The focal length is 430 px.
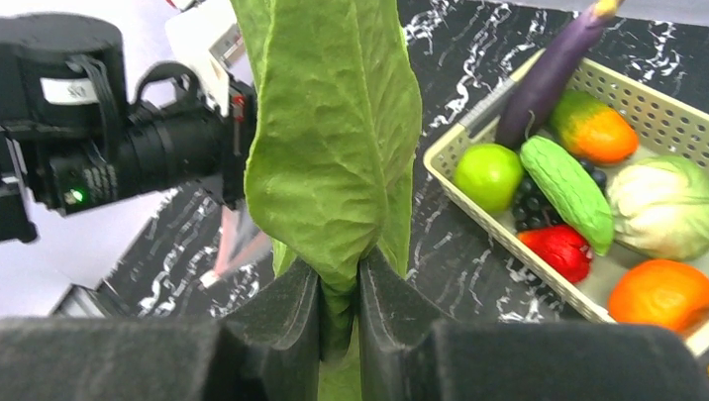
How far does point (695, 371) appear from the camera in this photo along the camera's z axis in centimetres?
3.2

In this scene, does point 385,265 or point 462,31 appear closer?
point 385,265

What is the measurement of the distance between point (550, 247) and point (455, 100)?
272 millimetres

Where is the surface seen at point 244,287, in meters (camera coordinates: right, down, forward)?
(-0.155, 0.122, 0.601)

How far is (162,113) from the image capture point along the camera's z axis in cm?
29.8

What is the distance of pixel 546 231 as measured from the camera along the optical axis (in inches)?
17.10

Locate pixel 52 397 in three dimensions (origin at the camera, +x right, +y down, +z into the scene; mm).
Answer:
(-21, 14, 30)

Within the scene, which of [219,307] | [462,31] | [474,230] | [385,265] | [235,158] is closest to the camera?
[385,265]

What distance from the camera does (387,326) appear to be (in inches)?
2.97

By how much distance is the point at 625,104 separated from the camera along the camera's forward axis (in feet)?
1.483

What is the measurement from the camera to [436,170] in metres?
0.500

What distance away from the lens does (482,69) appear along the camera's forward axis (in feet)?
2.022

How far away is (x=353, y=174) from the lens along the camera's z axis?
9.5cm

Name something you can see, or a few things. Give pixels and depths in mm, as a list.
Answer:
- big green leaves (332, 118): 87 mm
- cream basket (688, 113): 397 mm

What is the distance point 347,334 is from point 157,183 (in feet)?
0.748

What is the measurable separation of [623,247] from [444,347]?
1.494 feet

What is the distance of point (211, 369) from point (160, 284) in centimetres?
70.0

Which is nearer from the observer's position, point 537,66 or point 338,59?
point 338,59
